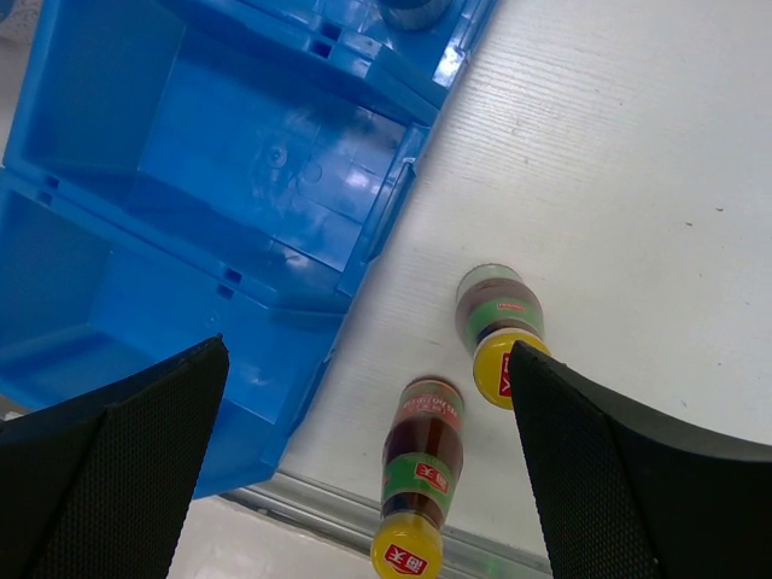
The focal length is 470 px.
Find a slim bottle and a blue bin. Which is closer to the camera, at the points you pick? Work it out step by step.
Slim bottle: at (422, 449), depth ~ 27.8 cm
Blue bin: at (212, 156), depth ~ 39.3 cm
Compare the depths: 27.8 < 39.3
Answer: slim bottle
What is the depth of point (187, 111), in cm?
39.0
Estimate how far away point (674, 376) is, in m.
0.365
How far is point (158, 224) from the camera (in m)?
0.303
